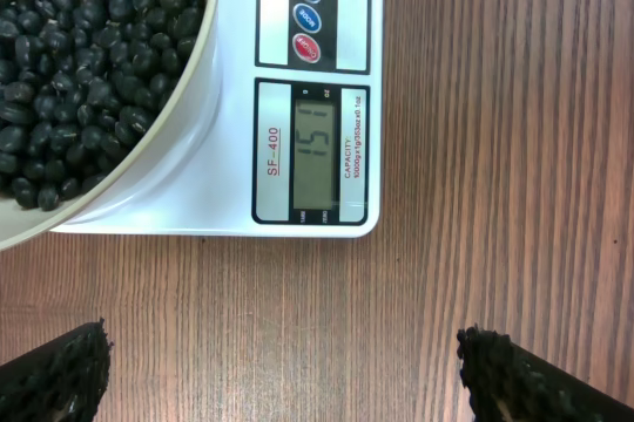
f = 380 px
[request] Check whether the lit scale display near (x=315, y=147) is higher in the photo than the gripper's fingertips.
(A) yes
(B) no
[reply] A
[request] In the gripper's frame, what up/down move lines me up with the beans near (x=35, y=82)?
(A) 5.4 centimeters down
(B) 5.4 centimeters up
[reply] B
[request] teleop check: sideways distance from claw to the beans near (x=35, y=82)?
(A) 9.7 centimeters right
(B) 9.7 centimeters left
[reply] B
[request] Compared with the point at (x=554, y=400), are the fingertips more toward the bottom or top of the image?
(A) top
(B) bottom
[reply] A
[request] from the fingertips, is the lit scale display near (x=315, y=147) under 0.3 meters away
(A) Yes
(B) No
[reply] A
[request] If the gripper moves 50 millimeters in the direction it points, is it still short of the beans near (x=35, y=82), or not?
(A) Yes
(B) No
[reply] A
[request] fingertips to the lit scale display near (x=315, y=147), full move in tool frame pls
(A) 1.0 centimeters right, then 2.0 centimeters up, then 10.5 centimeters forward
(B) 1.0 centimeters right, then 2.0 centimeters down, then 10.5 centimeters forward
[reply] A
